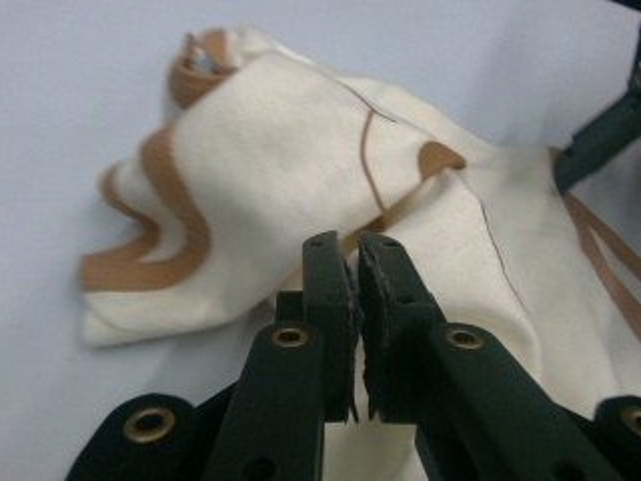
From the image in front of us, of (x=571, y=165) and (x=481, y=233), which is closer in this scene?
(x=481, y=233)

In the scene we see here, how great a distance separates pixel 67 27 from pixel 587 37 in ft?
1.077

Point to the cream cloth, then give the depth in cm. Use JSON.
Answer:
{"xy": [267, 171], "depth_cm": 13.1}

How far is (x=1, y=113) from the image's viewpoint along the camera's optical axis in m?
0.188

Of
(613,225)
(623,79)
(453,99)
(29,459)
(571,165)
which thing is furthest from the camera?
(623,79)

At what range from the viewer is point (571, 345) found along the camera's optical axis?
175mm

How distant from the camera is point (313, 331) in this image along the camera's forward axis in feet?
0.238

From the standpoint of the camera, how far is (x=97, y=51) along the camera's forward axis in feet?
0.716

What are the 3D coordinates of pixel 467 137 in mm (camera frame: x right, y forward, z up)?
(76, 227, 54)

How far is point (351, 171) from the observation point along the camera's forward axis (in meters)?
0.138

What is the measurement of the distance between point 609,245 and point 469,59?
0.444 feet

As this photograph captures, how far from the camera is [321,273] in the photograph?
8.8cm

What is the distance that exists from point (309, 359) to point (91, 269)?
0.369ft

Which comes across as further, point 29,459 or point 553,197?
point 553,197

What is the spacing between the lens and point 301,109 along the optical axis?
0.466ft

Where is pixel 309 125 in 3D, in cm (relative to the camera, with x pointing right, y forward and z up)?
(-0.4, 14.4, 3.8)

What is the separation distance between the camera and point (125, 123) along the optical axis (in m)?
0.196

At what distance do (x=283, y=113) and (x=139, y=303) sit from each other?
0.078 metres
